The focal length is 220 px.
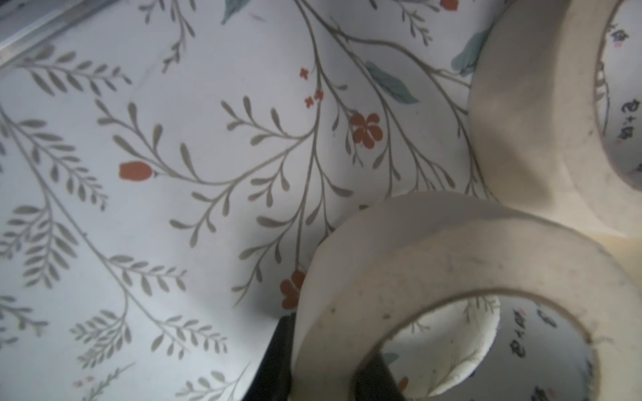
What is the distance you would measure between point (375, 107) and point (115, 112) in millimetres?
101

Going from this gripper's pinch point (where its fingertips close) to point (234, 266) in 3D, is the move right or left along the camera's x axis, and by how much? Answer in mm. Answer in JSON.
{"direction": "left", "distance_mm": 36}

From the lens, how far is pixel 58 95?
7.8cm

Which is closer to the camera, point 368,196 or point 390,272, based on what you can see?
point 390,272

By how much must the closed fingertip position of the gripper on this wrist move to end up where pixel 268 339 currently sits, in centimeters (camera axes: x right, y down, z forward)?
(-2.3, 0.8, 0.6)

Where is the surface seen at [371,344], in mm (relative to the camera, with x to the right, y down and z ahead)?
(15, 39, 65)

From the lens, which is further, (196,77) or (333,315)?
(196,77)

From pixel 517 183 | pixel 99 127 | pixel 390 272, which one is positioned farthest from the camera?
pixel 517 183

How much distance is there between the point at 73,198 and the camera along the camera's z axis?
81 millimetres

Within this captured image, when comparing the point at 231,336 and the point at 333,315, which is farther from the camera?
the point at 231,336

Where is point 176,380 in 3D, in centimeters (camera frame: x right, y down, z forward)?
(-6.1, 7.1, 9.5)

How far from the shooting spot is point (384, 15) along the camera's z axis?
9.8 centimetres

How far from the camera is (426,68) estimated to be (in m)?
0.10

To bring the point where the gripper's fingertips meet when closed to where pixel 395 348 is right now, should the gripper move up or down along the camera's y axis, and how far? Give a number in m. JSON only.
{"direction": "down", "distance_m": 0.021}

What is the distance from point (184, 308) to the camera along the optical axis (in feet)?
0.30

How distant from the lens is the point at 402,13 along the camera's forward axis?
99 millimetres

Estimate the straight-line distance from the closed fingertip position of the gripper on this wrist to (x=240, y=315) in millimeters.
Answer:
35

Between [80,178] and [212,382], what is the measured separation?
9.2 cm

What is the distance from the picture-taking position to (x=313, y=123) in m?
0.10

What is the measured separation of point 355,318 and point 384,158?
67 mm

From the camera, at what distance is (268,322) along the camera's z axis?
0.329 ft

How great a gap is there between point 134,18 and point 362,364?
0.13 m

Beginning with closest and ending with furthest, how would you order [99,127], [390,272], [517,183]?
[390,272] → [99,127] → [517,183]

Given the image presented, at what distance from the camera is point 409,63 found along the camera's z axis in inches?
4.03

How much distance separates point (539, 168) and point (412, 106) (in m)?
0.06

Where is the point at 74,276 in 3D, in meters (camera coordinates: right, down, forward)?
(-0.091, 0.027, 0.084)

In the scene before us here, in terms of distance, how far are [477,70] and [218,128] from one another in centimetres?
12.2
